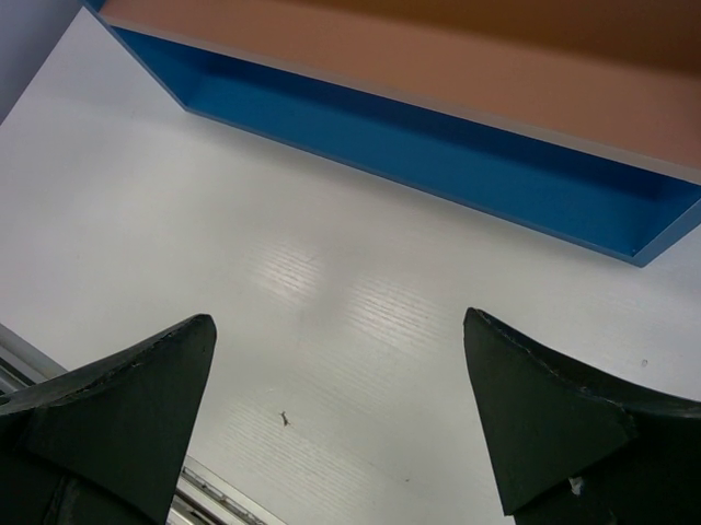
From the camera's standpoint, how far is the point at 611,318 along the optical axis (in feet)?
1.108

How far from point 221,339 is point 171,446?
310 mm

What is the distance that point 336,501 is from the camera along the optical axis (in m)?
0.346

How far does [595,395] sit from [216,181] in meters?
0.455

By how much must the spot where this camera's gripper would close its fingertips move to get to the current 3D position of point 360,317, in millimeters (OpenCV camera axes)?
(13, 27, 237)

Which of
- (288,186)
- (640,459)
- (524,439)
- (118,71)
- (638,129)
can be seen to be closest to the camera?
(640,459)

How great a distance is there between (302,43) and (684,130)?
247 millimetres

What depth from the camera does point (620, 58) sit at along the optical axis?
0.822 feet

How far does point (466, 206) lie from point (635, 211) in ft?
0.446

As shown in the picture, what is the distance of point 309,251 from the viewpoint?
41.8 cm

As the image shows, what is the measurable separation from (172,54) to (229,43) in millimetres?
172

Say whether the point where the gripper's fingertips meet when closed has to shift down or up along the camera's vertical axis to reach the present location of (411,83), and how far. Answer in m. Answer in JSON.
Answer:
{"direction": "up", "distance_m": 0.138}

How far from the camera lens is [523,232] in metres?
0.375

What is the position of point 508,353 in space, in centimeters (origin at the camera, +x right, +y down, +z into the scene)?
(3.8, 2.1, 10.5)

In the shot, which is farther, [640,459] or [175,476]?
[175,476]

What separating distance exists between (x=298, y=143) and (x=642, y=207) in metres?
0.320

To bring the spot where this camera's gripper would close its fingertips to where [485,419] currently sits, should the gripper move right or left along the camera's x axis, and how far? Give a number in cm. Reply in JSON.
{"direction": "right", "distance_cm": 4.4}

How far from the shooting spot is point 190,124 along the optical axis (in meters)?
0.505

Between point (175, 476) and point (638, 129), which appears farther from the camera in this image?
point (638, 129)

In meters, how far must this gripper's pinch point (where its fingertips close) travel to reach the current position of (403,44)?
0.225

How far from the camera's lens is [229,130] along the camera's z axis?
0.488m

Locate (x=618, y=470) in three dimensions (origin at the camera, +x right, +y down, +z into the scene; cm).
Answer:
(3.9, 3.0, 6.3)

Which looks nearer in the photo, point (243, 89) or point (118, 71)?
point (243, 89)

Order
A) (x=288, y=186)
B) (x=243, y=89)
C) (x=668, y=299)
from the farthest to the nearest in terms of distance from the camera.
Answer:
(x=243, y=89), (x=288, y=186), (x=668, y=299)

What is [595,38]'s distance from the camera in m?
0.258

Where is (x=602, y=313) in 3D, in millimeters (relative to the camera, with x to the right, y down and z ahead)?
(199, 38, 341)

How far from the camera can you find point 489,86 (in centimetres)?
26.7
